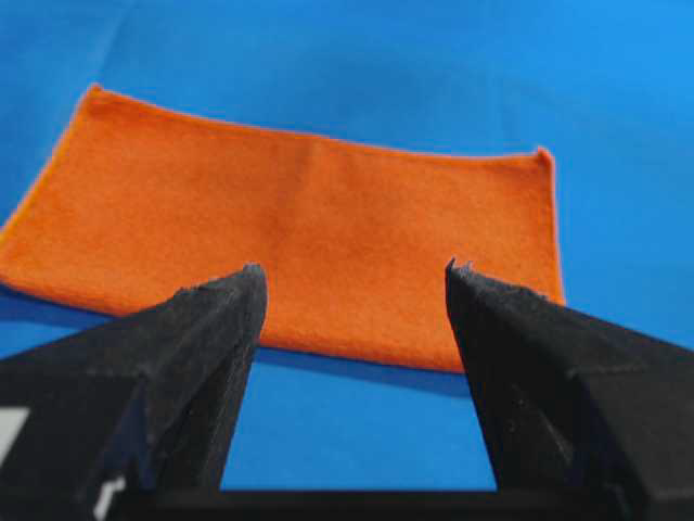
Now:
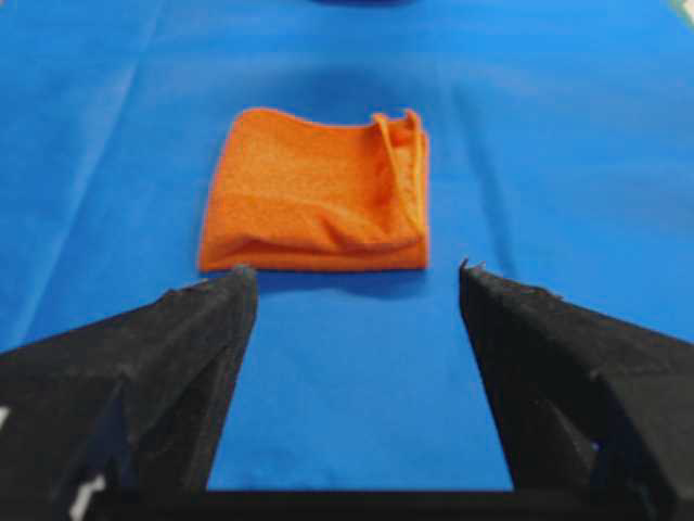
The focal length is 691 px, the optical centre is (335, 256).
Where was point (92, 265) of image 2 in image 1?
[31, 328]
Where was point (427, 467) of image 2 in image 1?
out of view
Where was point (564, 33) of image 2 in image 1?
[640, 58]
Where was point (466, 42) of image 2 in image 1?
[524, 56]
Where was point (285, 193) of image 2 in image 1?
[284, 260]
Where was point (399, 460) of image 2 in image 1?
out of view
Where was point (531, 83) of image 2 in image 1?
[597, 126]
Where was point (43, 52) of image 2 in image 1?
out of view
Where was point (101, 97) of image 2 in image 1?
[73, 72]
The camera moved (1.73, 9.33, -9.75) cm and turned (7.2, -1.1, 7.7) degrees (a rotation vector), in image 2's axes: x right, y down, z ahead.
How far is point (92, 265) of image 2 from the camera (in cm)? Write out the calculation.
Match in image 1: (31, 328)
Lens distortion: small
Without the rotation = (31, 328) rotated by (-7.2, 1.1, -7.7) degrees = (58, 457)
Disparity in y = 457 - 265 = 192 px
Pixels from centre = 457 - 256 = 201 px
Depth = (focal length × move down - pixels from centre × move ahead) / disparity = (691 × 9.33 - 201 × (-9.75)) / 192 = (6447.03 - (-1959.75)) / 192 = 8406.78 / 192 = 43.8 cm
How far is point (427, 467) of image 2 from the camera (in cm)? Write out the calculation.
Match in image 1: out of view, so can't triangulate
Estimated depth ≈ 34.1 cm
